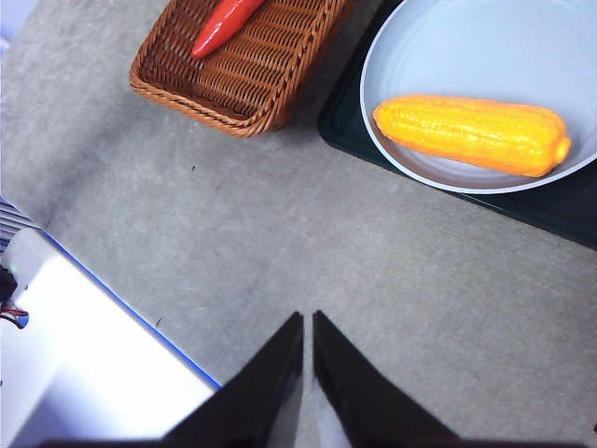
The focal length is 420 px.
Estimate where the corn is relative to the camera in 3D, returning x, y, z in cm with axes x right, y down, z forward. Answer: (13.2, -5.3, 26.7)
What is the camera-relative position of the red pepper, in cm, with the axes x right, y down, z forward? Answer: (-7.6, -21.1, 42.9)
